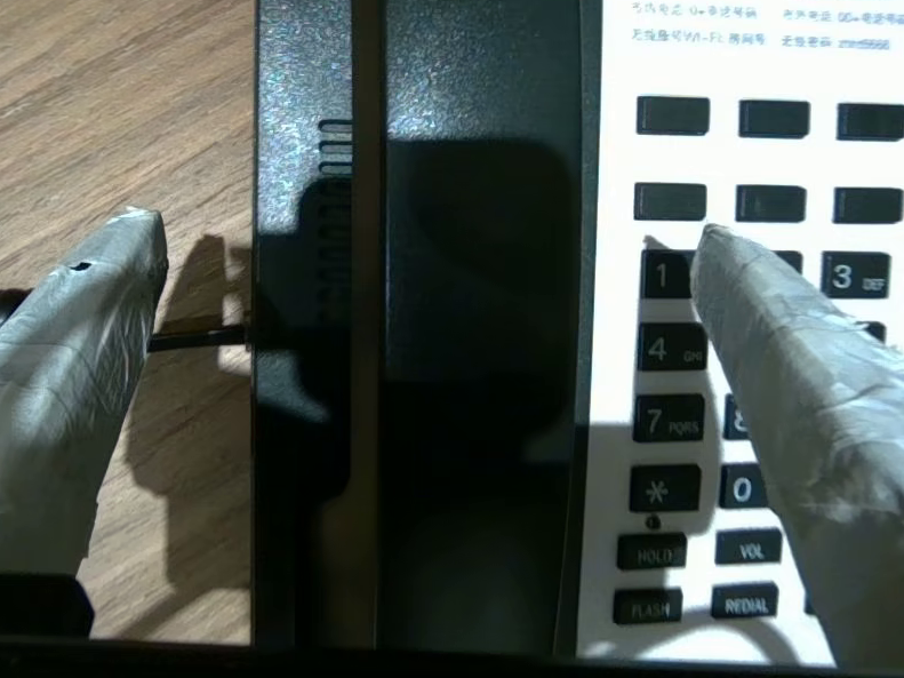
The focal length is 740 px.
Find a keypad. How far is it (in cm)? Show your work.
Location: (661, 485)
Endpoints: (629, 489), (699, 487)
Apparent span = sqrt((699 - 629)^2 + (489 - 487)^2) = 70 px
True span ≈ 1.6 cm
Distance from the camera = focal length * true span / apparent span = 740 * 1.6 / 70 = 16.9 cm
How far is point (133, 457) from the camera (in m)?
0.185
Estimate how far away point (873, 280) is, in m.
0.162
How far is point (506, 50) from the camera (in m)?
0.141
